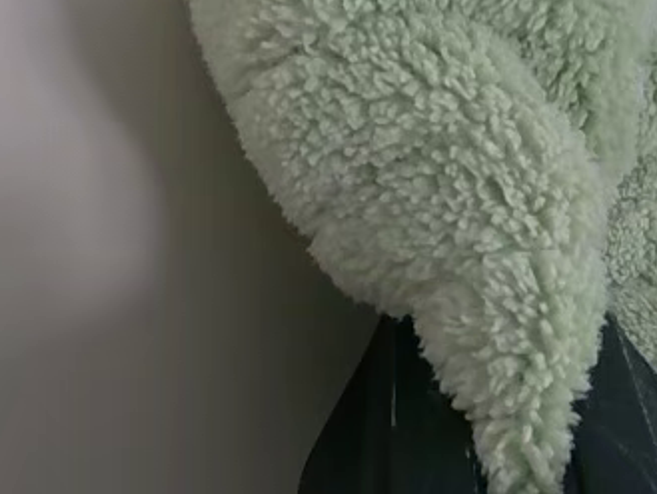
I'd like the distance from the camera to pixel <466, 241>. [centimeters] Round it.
7 cm.
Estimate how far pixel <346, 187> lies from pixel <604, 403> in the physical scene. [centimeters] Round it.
3 cm.
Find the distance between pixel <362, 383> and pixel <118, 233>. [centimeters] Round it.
4 cm.
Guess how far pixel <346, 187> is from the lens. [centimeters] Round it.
7 cm.
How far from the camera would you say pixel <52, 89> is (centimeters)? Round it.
9 cm.
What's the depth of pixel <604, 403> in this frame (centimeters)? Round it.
6 cm.
